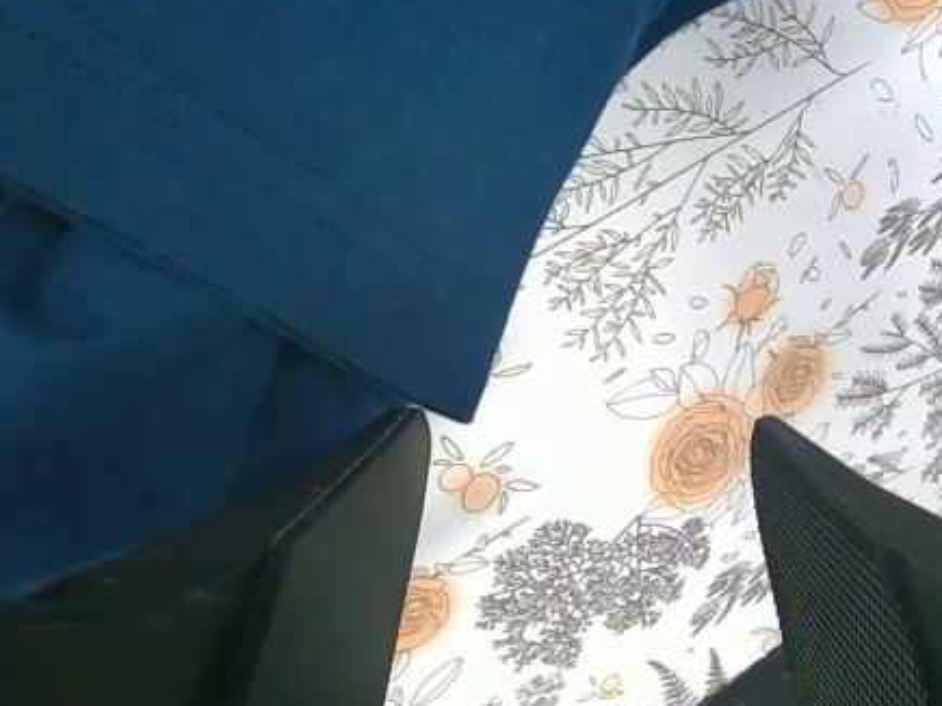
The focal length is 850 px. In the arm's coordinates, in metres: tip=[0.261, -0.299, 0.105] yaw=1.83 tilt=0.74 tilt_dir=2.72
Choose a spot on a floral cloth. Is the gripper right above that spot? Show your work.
Floral cloth: at (901, 208)
Where the gripper would land: (422, 304)
Gap right in the image ≈ 0.168 m
Gap up in the image ≈ 0.010 m
Image right, in the arm's axes = (cos(yaw), sin(yaw)) = (cos(1.83), sin(1.83)) = (-0.256, 0.967)
Image up, in the arm's axes = (-sin(yaw), cos(yaw)) = (-0.967, -0.256)
Move = gap right · image right + gap up · image up = 0.168 · (-0.256, 0.967) + 0.010 · (-0.967, -0.256) = (-0.053, 0.160) m
New position = tip + move = (0.261, -0.299) + (-0.053, 0.160) = (0.208, -0.139) m
Length of the move = √((-0.053)² + 0.160²) = 0.169 m
Lined up (within 0.02 m)? 0.169 ≥ 0.02, so no
